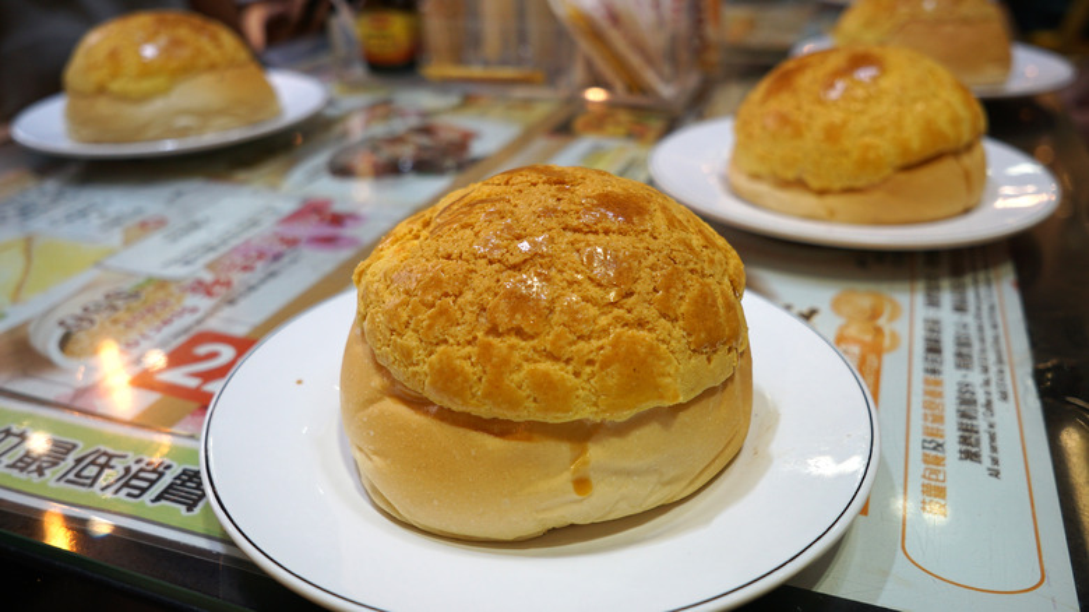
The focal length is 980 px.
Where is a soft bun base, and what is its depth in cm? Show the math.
Pixel: (528, 457)
Endpoints: (352, 452), (732, 457)
Size in the image = √((732 - 352)² + (457 - 452)²) = 380 px
True size ≈ 9.6 cm
Distance = focal length · true size / size in the image = 980 · 9.6 / 380 = 24.8 cm
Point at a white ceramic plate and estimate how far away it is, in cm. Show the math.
Pixel: (982, 224)
Endpoints: (652, 176), (1049, 213)
Size in the image = √((1049 - 652)² + (213 - 176)²) = 399 px
True size ≈ 17.0 cm
Distance = focal length · true size / size in the image = 980 · 17.0 / 399 = 41.8 cm
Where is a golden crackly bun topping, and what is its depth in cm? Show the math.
Pixel: (553, 298)
Endpoints: (360, 295), (737, 301)
Size in the image = √((737 - 360)² + (301 - 295)²) = 377 px
True size ≈ 9.7 cm
Distance = focal length · true size / size in the image = 980 · 9.7 / 377 = 25.2 cm
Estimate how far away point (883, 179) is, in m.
0.390
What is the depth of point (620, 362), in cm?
24.2
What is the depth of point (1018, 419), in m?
0.306
